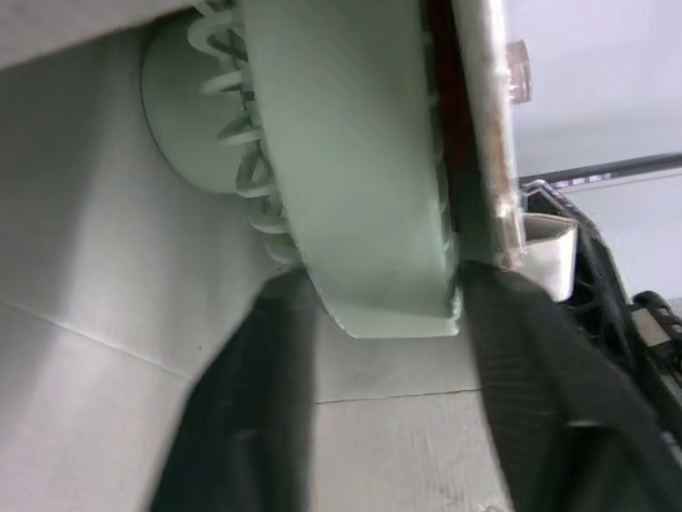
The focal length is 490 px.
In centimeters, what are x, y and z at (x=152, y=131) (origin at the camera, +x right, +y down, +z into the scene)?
(-5.0, -3.3, 13.1)

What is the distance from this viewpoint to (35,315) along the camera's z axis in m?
0.09

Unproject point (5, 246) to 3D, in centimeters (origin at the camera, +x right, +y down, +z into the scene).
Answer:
(-5.7, -0.2, 8.4)

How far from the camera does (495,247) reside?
86 millimetres

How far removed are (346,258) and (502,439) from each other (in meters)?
0.04

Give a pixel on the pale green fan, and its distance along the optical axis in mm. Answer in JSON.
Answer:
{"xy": [347, 176], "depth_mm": 77}

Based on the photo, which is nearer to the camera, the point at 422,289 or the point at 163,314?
the point at 422,289

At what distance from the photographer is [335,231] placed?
3.23 inches

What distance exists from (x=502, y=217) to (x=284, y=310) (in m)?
0.04

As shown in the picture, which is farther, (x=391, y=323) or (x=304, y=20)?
(x=391, y=323)

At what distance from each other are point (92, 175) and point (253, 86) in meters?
0.05

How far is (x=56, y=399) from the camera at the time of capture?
0.09 m

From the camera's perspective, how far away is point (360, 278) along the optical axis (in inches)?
3.54

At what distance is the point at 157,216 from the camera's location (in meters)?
0.13

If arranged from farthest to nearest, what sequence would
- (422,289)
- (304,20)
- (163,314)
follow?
(163,314) > (422,289) > (304,20)

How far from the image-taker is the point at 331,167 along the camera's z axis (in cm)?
7.6

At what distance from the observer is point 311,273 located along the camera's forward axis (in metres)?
0.09

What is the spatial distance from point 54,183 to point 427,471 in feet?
0.46
